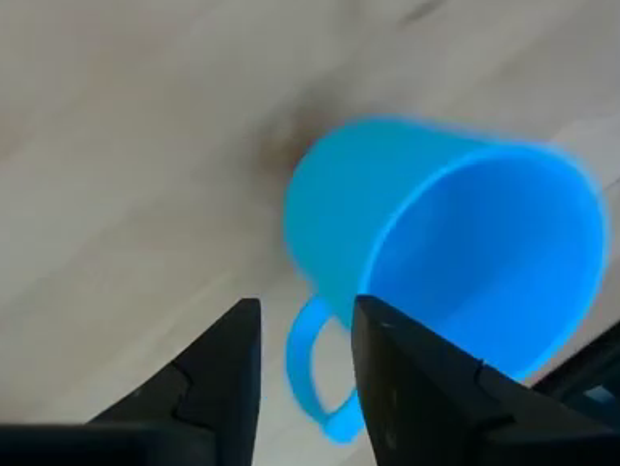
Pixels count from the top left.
(1) Which is farther out, pixel <330, 203> or pixel <358, 95>?
Solution: Pixel <358, 95>
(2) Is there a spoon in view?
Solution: No, there isn't.
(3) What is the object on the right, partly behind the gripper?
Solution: It is a blue mug.
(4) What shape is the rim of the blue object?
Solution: The rim is round.
(5) closest to cam between pixel <213, 395> and the mug at <453, 247>?
Solution: Pixel <213, 395>
(6) dist the mug at <453, 247> to pixel <541, 120>?
Solution: 9.5 cm
(7) From the camera, how far is pixel <541, 120>?
Solution: 27.9 cm
